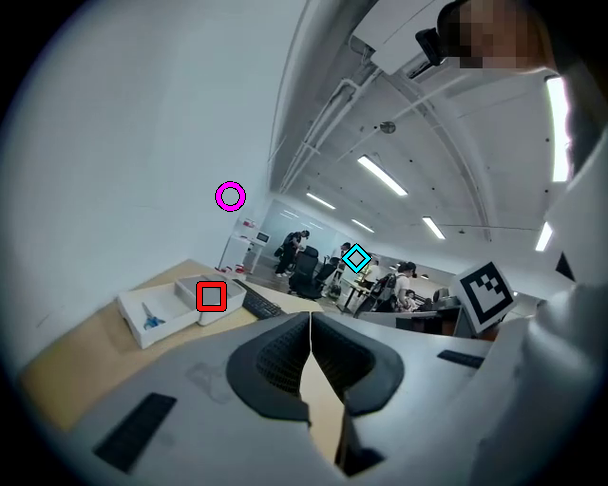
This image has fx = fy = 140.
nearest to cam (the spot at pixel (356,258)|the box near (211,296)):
The box near (211,296)
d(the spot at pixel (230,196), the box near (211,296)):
1.01 m
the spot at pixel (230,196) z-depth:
1.18 m
